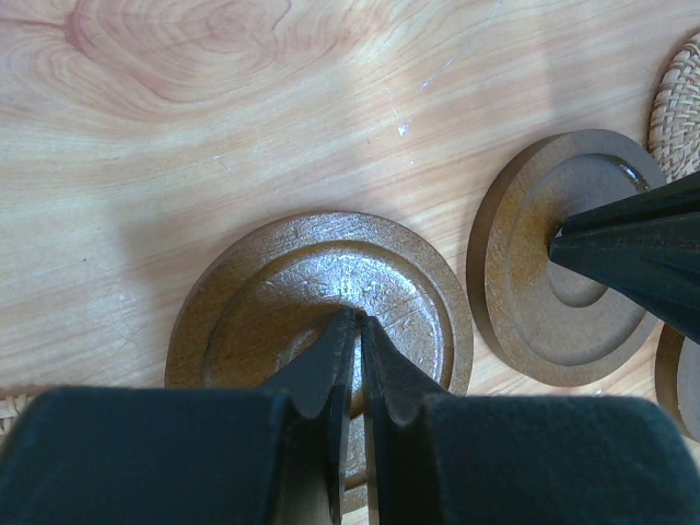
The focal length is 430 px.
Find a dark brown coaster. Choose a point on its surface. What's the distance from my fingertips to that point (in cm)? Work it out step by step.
Where the fingertips would meet: at (354, 319), depth ≈ 14.9 cm
Dark brown coaster: at (268, 295), depth ≈ 13.4 cm
Ahead = object depth − fingertip depth = 13.4 − 14.9 = -1.5 cm
Right of the fingertips ≈ -2.7 cm
Down from the fingertips ≈ -0.9 cm
Straight-line distance = √(ahead² + right² + down²) = √((-1.5)² + (-2.7)² + (-0.9)²) = 3.2 cm
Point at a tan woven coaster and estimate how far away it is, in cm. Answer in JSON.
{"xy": [674, 126], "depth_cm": 19.5}
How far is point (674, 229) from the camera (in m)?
0.128
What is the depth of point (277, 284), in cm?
13.5
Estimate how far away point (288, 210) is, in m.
0.142
